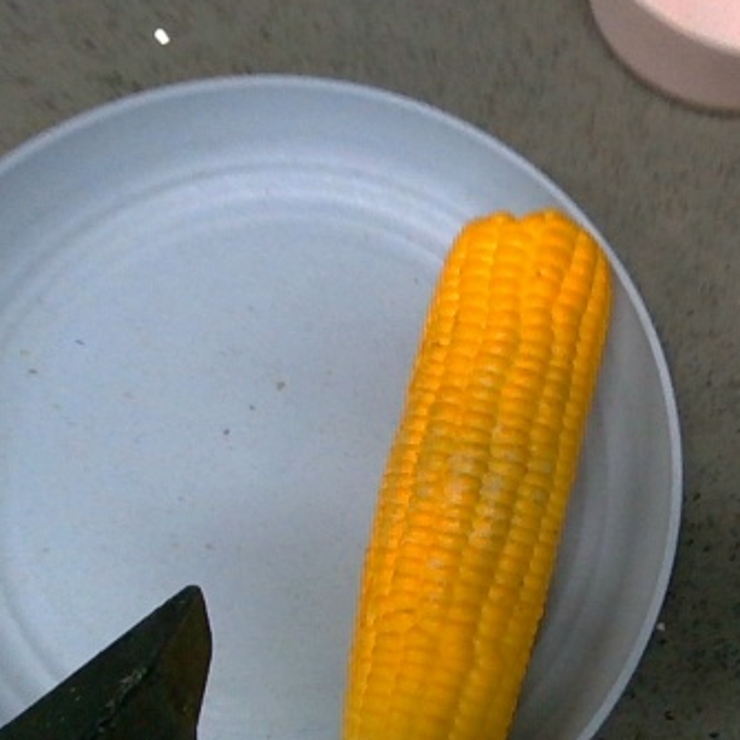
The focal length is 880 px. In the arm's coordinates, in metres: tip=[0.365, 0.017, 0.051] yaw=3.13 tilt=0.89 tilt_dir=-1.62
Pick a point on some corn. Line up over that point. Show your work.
Corn: pixel (482, 467)
Going straight down, the gripper lands at: (488, 677)
Error right in the image ≈ -0.003 m
Error up in the image ≈ 0.047 m
Image right, in the arm's axes = (cos(yaw), sin(yaw)) = (cos(3.13), sin(3.13)) = (-1.000, 0.012)
Image up, in the arm's axes = (-sin(yaw), cos(yaw)) = (-0.012, -1.000)
Move = error right × image right + error up × image up = -0.003 × (-1.000, 0.012) + 0.047 × (-0.012, -1.000) = (0.002, -0.047) m
Target = tip + move = (0.365, 0.017) + (0.002, -0.047) = (0.367, -0.030) m
Distance to move = √(0.002² + (-0.047)²) = 0.047 m
Already lined up (within 0.02 m)? 0.047 ≥ 0.02, so no
